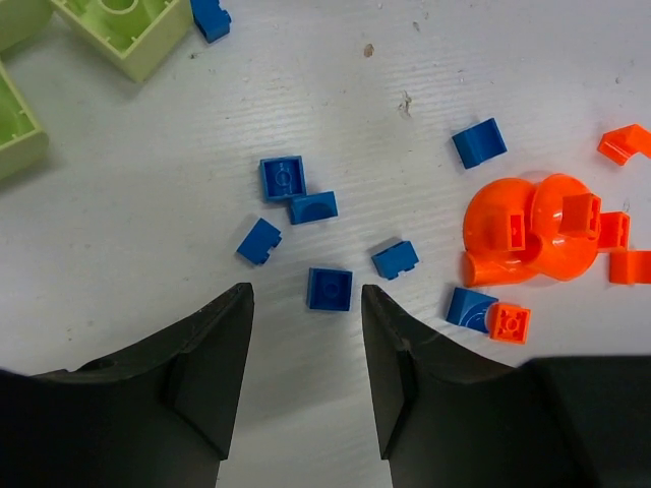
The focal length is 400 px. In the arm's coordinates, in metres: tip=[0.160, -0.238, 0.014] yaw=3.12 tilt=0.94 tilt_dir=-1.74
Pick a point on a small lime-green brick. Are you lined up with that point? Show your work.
Small lime-green brick: pixel (134, 33)
Going straight down, the gripper lands at: (309, 291)
Error right in the picture ≈ -0.061 m
Error up in the picture ≈ 0.089 m
Picture right, in the arm's axes = (cos(yaw), sin(yaw)) = (cos(3.12), sin(3.12)) = (-1.000, 0.022)
Picture up, in the arm's axes = (-sin(yaw), cos(yaw)) = (-0.022, -1.000)
Move = error right * picture right + error up * picture up = -0.061 * (-1.000, 0.022) + 0.089 * (-0.022, -1.000) = (0.059, -0.090) m
New position = tip + move = (0.160, -0.238) + (0.059, -0.090) = (0.219, -0.328) m
Length of the move = sqrt(0.059^2 + (-0.090)^2) = 0.108 m
Lined up (within 0.02 m)? 0.108 >= 0.02, so no
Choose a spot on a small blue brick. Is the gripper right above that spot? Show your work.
Small blue brick: pixel (480, 142)
Going straight down, the gripper lands at: (309, 291)
Error right in the picture ≈ 0.075 m
Error up in the picture ≈ 0.063 m
Picture right, in the arm's axes = (cos(yaw), sin(yaw)) = (cos(3.12), sin(3.12)) = (-1.000, 0.022)
Picture up, in the arm's axes = (-sin(yaw), cos(yaw)) = (-0.022, -1.000)
Move = error right * picture right + error up * picture up = 0.075 * (-1.000, 0.022) + 0.063 * (-0.022, -1.000) = (-0.076, -0.061) m
New position = tip + move = (0.160, -0.238) + (-0.076, -0.061) = (0.084, -0.299) m
Length of the move = sqrt((-0.076)^2 + (-0.061)^2) = 0.097 m
Lined up (within 0.02 m)? 0.097 >= 0.02, so no
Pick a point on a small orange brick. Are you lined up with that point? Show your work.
Small orange brick: pixel (507, 319)
Going straight down, the gripper lands at: (309, 291)
Error right in the picture ≈ 0.088 m
Error up in the picture ≈ -0.014 m
Picture right, in the arm's axes = (cos(yaw), sin(yaw)) = (cos(3.12), sin(3.12)) = (-1.000, 0.022)
Picture up, in the arm's axes = (-sin(yaw), cos(yaw)) = (-0.022, -1.000)
Move = error right * picture right + error up * picture up = 0.088 * (-1.000, 0.022) + (-0.014) * (-0.022, -1.000) = (-0.088, 0.016) m
New position = tip + move = (0.160, -0.238) + (-0.088, 0.016) = (0.072, -0.222) m
Length of the move = sqrt((-0.088)^2 + 0.016^2) = 0.089 m
Lined up (within 0.02 m)? 0.089 >= 0.02, so no
